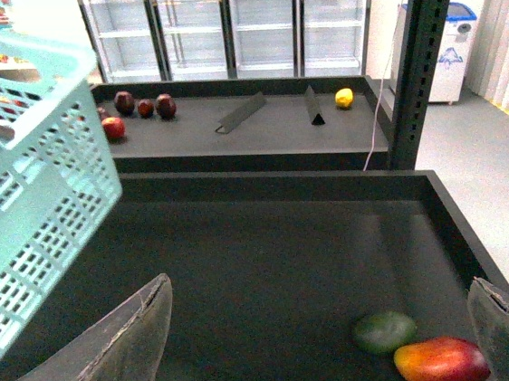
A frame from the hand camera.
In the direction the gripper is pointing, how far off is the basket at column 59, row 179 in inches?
Approx. 10.1 inches

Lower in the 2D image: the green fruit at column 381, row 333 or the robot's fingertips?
The green fruit at column 381, row 333

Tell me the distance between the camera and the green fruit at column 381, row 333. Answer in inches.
Approx. 19.9 inches

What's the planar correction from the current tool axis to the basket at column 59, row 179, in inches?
Left 9.7 inches, down 3.5 inches

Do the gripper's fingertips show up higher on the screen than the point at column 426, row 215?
No

